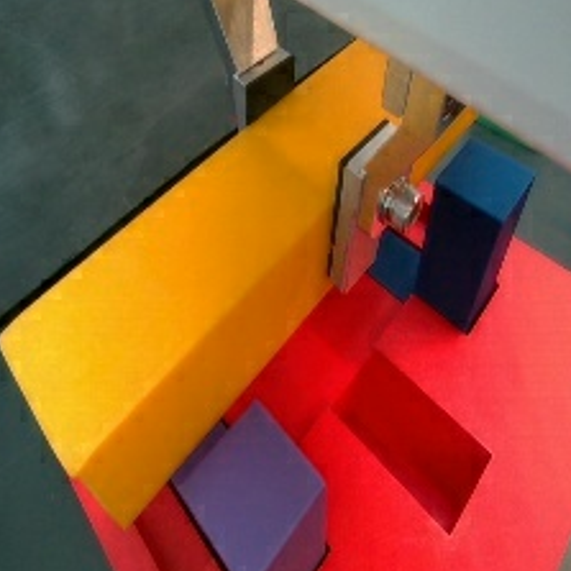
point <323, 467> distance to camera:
16.8 cm.
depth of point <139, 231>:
11.0 cm.
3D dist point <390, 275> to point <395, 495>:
10.0 cm.
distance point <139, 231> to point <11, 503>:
19.2 cm.
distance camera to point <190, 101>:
36.3 cm.
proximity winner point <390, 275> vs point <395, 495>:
Point <395, 495>.
